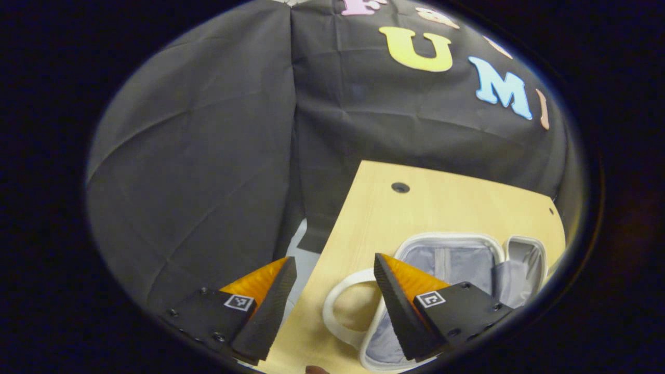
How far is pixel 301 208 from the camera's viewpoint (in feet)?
4.160

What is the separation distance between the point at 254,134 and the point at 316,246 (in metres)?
0.980

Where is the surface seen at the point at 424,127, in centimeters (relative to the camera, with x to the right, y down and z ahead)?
(48.0, -36.5, 71.2)

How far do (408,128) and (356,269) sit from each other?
0.797 meters

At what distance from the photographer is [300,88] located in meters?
0.822

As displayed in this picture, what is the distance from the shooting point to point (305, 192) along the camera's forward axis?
4.225 feet

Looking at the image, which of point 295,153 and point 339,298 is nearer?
point 339,298

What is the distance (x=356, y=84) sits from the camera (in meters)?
0.711

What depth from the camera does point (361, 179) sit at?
0.604 m

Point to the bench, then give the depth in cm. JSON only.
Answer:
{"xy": [441, 207], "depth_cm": 43.7}

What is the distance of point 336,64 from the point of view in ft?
2.149

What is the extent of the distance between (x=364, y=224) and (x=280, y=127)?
0.750 meters

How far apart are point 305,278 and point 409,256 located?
3.099 ft

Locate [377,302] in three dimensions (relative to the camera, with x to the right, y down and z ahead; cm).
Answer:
(8.1, 23.3, 22.1)

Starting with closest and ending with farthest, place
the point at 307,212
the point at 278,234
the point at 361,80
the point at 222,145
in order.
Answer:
the point at 222,145
the point at 361,80
the point at 278,234
the point at 307,212

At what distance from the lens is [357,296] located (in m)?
0.240

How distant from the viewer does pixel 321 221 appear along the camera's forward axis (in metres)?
1.338

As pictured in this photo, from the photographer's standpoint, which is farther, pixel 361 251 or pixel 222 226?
pixel 222 226
